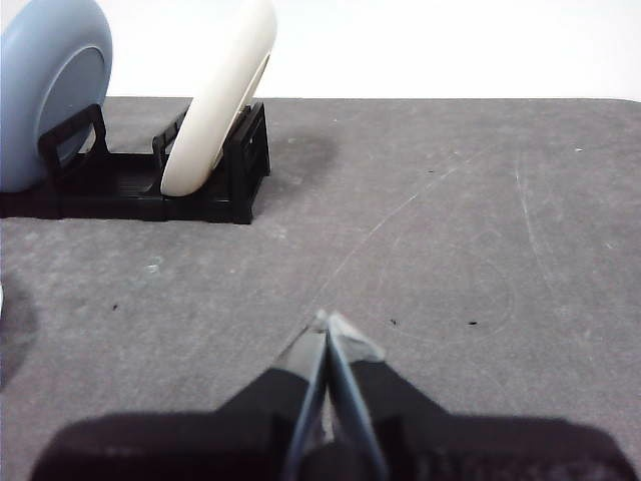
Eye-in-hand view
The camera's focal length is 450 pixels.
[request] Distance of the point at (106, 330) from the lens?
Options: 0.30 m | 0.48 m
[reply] 0.30 m
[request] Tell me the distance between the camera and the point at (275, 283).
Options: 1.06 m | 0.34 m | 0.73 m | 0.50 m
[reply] 0.34 m
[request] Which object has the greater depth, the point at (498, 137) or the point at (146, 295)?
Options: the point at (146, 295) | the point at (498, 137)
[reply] the point at (498, 137)
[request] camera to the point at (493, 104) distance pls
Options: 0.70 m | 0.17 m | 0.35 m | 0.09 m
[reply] 0.70 m
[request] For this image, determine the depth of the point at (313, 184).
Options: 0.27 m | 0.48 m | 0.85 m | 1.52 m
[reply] 0.48 m
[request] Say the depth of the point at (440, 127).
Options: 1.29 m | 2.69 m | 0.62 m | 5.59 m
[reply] 0.62 m
